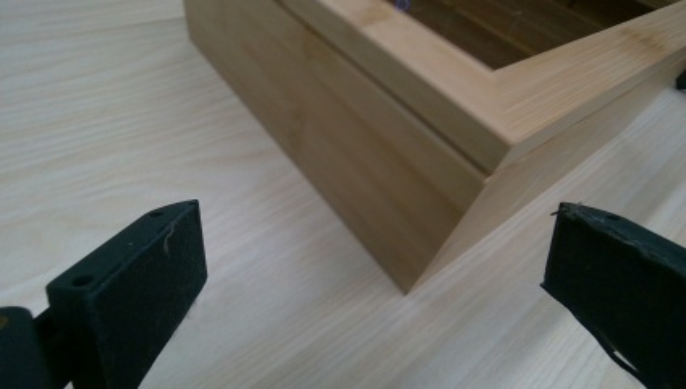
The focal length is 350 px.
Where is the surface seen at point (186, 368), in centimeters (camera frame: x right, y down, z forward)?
(-5.4, 6.0, 12.0)

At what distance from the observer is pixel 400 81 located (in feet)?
0.359

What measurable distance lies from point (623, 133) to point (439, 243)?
232mm

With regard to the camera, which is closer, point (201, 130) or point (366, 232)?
point (366, 232)

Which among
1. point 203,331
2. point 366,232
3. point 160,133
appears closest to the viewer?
point 203,331

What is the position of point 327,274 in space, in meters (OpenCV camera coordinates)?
(-0.007, 0.034, 0.151)

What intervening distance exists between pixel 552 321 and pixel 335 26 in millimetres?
152

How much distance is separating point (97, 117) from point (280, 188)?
0.110 meters

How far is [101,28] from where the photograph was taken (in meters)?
0.245

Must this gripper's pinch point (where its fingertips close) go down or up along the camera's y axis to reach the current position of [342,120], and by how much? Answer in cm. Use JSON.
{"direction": "up", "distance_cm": 3.7}

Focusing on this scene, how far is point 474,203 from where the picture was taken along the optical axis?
4.20 inches

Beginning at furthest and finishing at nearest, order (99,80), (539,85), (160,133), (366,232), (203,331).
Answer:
1. (99,80)
2. (160,133)
3. (366,232)
4. (203,331)
5. (539,85)

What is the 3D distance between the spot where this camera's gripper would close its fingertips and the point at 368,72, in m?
0.049

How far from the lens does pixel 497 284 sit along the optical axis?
161 millimetres

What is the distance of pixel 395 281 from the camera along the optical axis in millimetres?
153

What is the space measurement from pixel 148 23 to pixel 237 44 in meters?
0.117

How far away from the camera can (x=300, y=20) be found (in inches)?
5.49

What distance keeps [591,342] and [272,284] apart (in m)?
0.138

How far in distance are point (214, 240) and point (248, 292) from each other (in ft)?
0.096

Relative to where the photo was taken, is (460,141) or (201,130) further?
(201,130)

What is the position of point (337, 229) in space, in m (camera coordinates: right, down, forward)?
(-0.003, 0.016, 0.167)

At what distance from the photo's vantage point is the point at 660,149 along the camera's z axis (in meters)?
0.255

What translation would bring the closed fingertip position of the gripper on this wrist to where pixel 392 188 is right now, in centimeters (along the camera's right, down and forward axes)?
(0.9, -1.0, 1.9)

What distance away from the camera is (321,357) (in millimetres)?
129

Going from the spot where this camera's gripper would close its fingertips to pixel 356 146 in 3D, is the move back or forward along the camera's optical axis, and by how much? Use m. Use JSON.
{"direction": "forward", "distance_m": 0.027}

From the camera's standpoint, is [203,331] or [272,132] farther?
[272,132]

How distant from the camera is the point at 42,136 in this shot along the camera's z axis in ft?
0.573
